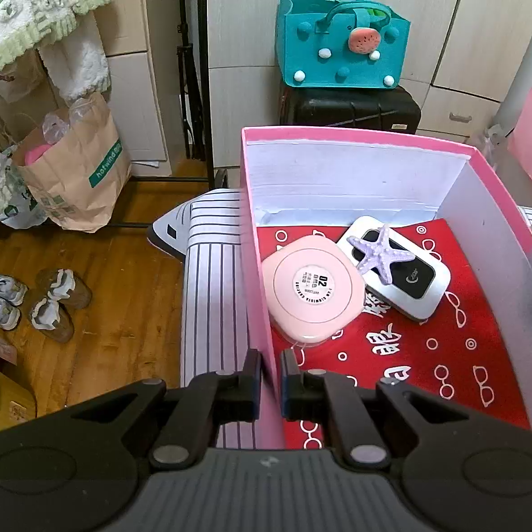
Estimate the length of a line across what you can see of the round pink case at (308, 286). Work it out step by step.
True size ≈ 7.1 cm
Edges: (283, 247), (337, 330)
Apparent size = √((337 - 283)² + (330 - 247)²) = 99 px
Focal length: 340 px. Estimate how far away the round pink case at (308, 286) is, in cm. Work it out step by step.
Depth = focal length · true size / apparent size = 340 · 7.1 / 99 = 24.4 cm
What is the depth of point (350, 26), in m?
0.555
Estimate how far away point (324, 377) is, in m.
0.096
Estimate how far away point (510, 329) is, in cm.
21.4
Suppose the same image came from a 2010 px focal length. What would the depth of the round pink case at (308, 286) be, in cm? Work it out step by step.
Depth = focal length · true size / apparent size = 2010 · 7.1 / 99 = 144.2 cm
